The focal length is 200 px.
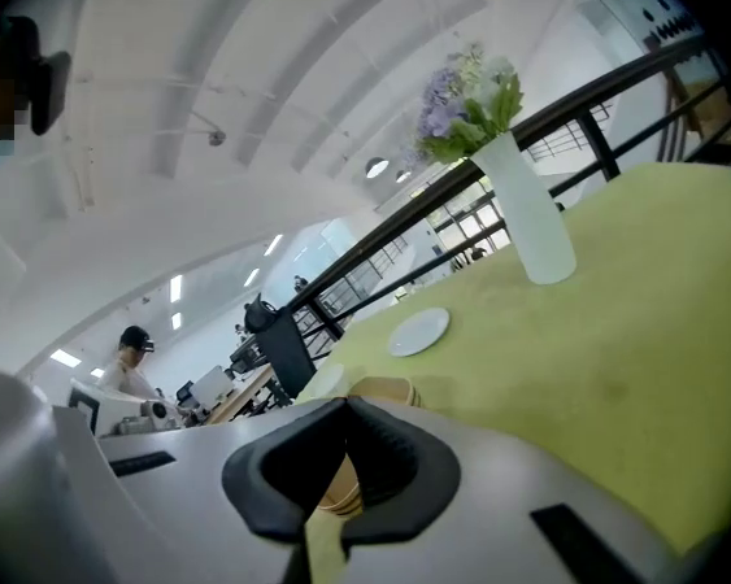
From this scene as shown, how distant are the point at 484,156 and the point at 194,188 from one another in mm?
3589

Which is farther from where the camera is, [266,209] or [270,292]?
[270,292]

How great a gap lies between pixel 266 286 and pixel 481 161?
5648mm

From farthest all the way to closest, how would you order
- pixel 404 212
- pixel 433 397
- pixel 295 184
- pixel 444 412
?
pixel 295 184 > pixel 404 212 > pixel 433 397 > pixel 444 412

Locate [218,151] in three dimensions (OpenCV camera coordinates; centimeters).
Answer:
(-223.0, -223.8, 219.5)

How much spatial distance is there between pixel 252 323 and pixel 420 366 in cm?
106.2

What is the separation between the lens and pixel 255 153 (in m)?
2.841

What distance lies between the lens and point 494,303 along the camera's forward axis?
1.090 ft

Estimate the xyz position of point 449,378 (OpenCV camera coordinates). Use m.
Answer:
(0.123, 0.123, 0.259)

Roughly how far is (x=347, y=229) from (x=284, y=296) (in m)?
2.501

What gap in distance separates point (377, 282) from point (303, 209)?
7.976 feet

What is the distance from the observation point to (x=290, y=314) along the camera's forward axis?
0.926 meters

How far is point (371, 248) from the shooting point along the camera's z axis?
77.8 cm

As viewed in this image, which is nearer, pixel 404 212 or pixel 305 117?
pixel 404 212

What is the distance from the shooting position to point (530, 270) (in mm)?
292

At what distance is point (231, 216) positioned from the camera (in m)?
2.527

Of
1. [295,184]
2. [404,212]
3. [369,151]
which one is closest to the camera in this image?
[404,212]

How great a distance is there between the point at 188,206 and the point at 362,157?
4.262m

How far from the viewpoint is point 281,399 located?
1.882m

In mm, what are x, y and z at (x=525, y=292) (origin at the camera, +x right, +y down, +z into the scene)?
(276, -1, 292)

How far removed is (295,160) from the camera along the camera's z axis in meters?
3.760

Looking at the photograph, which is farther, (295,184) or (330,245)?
(330,245)

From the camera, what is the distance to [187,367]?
10.533ft
